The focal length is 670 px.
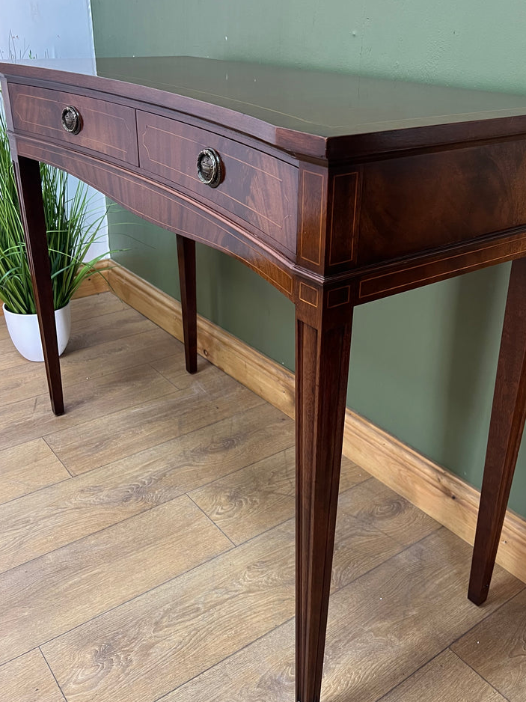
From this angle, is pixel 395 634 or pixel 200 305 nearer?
pixel 395 634

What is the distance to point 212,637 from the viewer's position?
3.63ft

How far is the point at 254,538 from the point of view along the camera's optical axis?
51.6 inches

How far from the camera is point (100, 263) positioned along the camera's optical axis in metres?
2.40

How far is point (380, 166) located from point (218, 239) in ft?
0.92

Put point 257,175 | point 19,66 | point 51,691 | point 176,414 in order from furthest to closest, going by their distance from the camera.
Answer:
point 176,414
point 19,66
point 51,691
point 257,175

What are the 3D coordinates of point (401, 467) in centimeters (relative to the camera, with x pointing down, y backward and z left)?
(24, -139, -28)

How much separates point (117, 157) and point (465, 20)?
0.59m

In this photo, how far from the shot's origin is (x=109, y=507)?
54.8 inches

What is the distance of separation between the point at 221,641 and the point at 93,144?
84 centimetres

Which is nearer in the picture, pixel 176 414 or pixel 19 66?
pixel 19 66

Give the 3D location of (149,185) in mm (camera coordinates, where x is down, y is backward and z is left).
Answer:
(-249, -1011, 171)

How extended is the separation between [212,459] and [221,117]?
934 millimetres

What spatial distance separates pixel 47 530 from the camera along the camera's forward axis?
52.5 inches

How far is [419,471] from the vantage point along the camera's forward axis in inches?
53.1

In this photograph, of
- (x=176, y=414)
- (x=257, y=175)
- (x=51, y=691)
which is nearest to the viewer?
(x=257, y=175)

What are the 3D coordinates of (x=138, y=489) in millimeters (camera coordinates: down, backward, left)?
(290, -1441, 262)

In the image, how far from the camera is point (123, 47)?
1909 millimetres

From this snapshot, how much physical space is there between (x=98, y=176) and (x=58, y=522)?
2.21ft

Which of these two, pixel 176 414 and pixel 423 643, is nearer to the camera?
pixel 423 643

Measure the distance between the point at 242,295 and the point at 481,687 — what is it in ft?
3.39

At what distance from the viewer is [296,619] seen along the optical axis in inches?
36.0

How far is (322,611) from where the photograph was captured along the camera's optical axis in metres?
0.90
